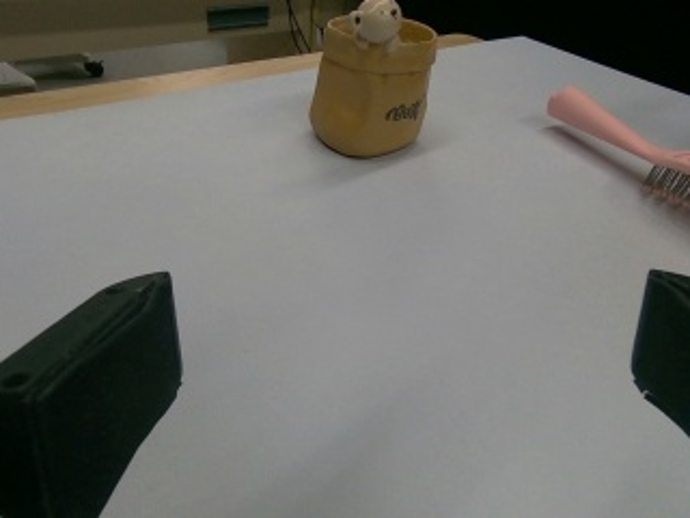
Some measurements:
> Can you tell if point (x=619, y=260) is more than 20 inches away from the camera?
No.
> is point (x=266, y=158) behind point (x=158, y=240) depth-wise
Yes.
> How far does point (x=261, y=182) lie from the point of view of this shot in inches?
11.6
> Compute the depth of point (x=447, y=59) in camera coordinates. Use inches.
21.2
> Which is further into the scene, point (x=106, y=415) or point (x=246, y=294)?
point (x=246, y=294)
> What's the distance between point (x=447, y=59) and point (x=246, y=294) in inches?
17.2
